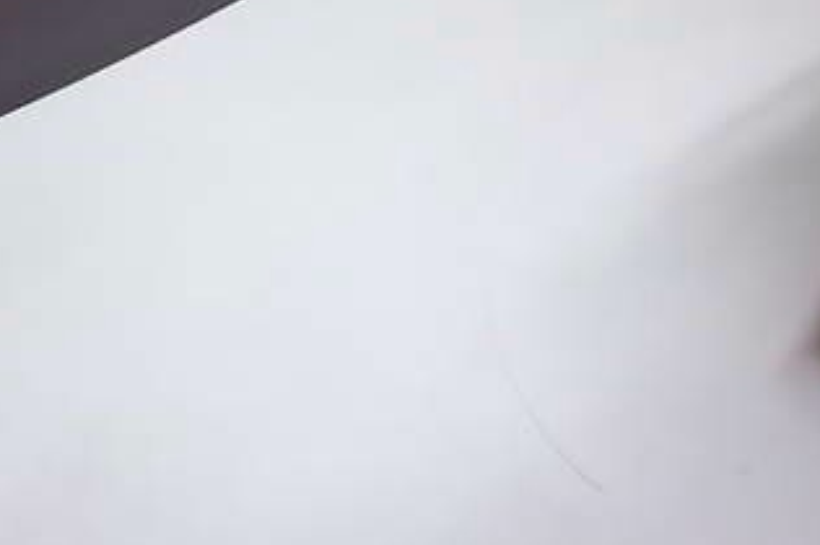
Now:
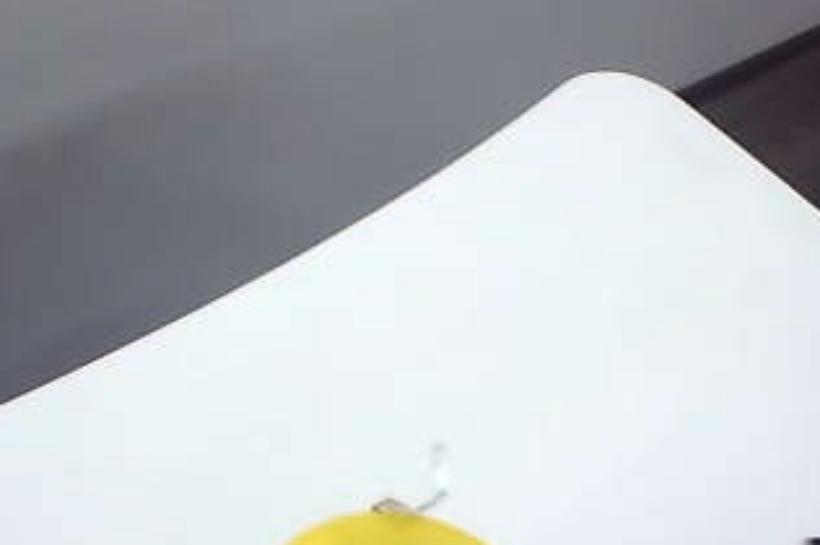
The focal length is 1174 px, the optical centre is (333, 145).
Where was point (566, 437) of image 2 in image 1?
[685, 96]
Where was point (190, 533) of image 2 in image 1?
[288, 196]
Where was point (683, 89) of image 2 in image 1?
out of view
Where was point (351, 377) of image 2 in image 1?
[454, 38]
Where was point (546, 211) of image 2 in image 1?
out of view
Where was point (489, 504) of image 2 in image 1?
[596, 166]
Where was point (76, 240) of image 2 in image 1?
out of view
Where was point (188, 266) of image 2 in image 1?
out of view
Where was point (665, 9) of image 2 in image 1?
out of view
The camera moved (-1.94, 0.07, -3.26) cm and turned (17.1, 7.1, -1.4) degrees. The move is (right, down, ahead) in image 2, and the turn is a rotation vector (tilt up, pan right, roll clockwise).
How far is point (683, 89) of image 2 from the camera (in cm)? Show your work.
In image 1: out of view, so can't triangulate
Estimated depth ≈ 171.7 cm
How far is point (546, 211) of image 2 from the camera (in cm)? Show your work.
In image 1: out of view, so can't triangulate
Estimated depth ≈ 61.6 cm
